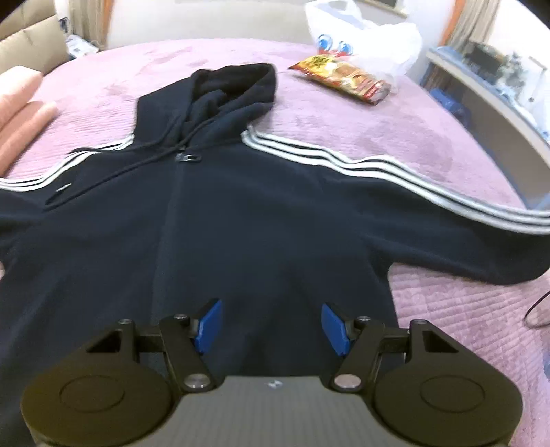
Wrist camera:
1. What is the depth value of the snack packet seen at (340, 79)? [cm] Number only.
56
2. please estimate depth for point (417, 436)
[cm] Number only.
4
3. depth of the dark navy hoodie seen at (240, 224)
[cm] Number only.
29
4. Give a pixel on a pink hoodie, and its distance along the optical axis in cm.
not in view
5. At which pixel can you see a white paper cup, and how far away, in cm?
not found
6. At which pixel can you see the white plastic bag, and how far away, in cm?
(364, 34), 68 centimeters
